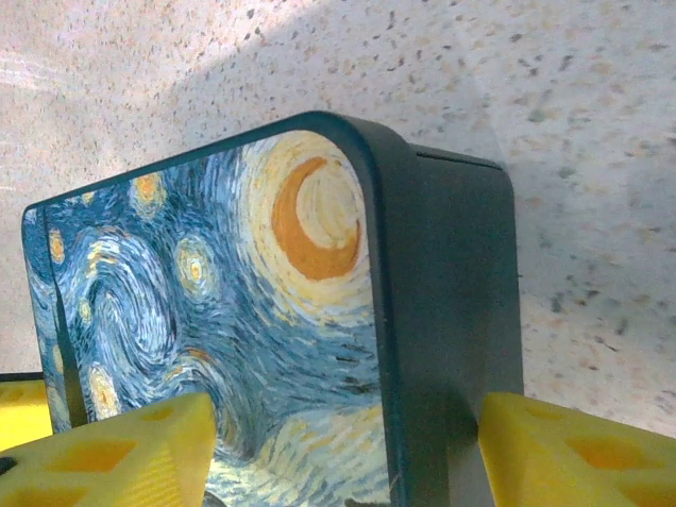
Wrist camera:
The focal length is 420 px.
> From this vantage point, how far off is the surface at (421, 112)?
0.135 meters
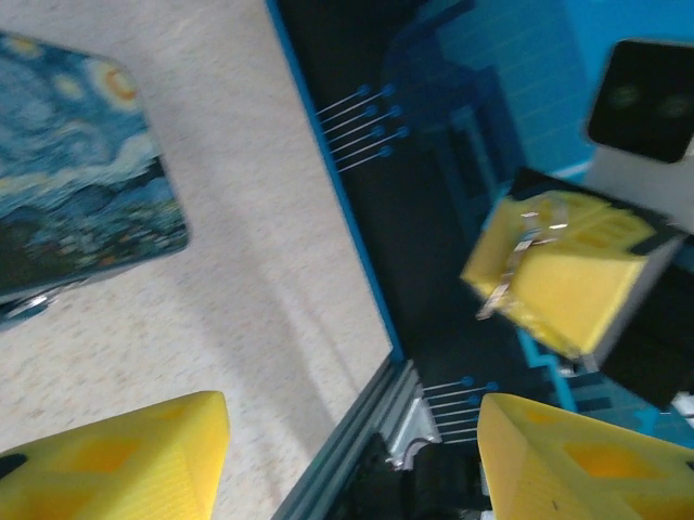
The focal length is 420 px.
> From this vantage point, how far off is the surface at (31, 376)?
0.240 meters
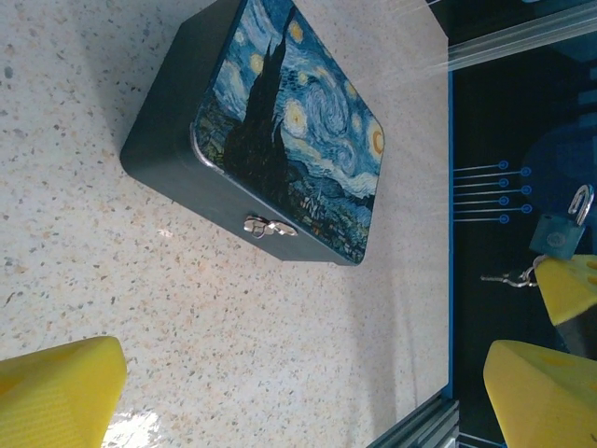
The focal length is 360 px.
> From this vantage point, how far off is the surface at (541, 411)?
0.072 meters
